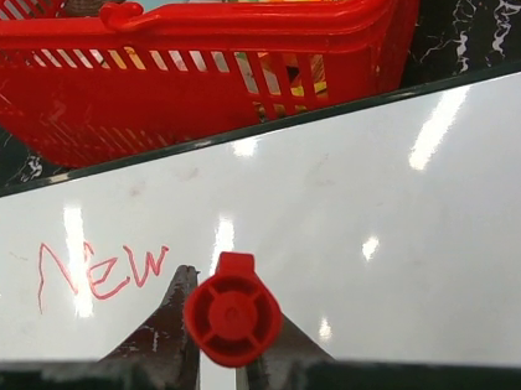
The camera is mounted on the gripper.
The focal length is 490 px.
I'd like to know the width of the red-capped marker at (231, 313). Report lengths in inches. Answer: Approx. 0.6 in.
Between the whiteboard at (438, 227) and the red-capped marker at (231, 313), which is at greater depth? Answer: The whiteboard.
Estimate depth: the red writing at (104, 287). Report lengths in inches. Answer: Approx. 11.1 in.
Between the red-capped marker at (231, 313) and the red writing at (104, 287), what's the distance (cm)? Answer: Approx. 21.8 cm.
